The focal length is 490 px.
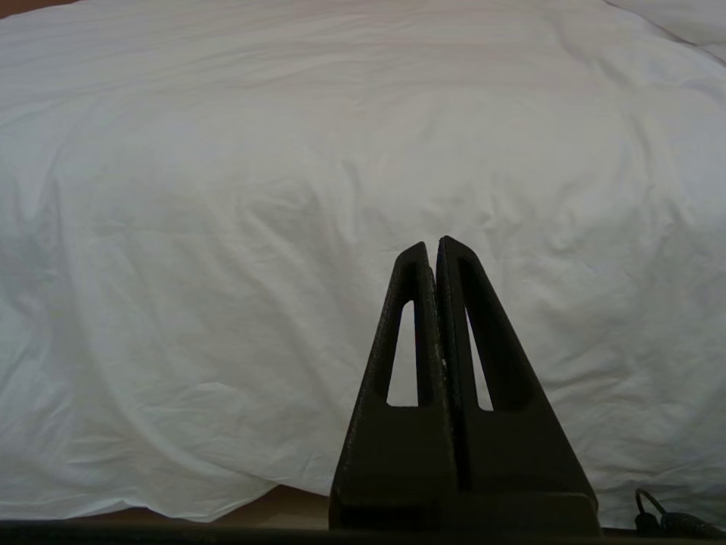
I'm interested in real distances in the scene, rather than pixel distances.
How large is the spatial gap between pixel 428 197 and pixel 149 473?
0.443 m

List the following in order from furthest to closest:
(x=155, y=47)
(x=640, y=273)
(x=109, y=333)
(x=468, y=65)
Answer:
(x=155, y=47)
(x=468, y=65)
(x=109, y=333)
(x=640, y=273)

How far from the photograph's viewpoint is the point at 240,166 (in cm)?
48.7

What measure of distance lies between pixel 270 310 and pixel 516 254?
9.60 inches

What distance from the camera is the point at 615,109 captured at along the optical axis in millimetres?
515

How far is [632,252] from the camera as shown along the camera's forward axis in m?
0.441

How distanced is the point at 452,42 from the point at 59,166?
2.006 ft

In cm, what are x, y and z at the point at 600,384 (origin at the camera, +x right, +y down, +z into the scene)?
(24.4, 11.5, 48.7)

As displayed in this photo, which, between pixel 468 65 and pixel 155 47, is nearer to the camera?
pixel 468 65

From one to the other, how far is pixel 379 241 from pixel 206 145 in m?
0.201

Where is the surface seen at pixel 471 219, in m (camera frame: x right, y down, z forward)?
(0.104, -0.051, 0.465)

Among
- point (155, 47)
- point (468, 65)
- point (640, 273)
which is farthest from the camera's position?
point (155, 47)

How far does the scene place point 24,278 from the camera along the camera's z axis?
20.44 inches

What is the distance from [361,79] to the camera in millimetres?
634

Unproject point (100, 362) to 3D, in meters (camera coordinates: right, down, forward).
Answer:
(-0.263, 0.090, 0.507)

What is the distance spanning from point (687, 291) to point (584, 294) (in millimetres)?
96

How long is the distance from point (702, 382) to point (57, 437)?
2.243ft

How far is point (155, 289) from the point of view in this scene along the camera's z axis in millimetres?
496

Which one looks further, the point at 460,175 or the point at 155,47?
the point at 155,47

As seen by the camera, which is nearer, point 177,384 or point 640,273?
point 640,273

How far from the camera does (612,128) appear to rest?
1.609ft

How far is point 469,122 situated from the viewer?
513 mm

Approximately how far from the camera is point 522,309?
46.0 centimetres
